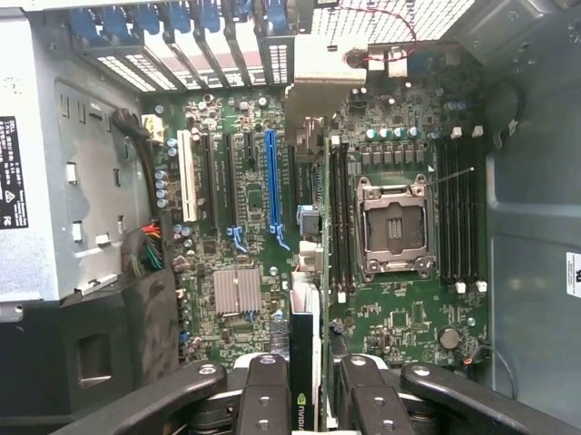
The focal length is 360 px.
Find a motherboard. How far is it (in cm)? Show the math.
Position in the image: (242, 201)
Endpoints: (175, 245), (483, 208)
Size in pixels = √((483 - 175)² + (245 - 208)²) = 310 px
Actual size ≈ 30.4 cm
Depth = focal length · actual size / size in pixels = 360 · 30.4 / 310 = 35.3 cm
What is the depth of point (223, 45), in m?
0.25
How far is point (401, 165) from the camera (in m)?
0.35
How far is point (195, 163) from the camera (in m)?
0.34
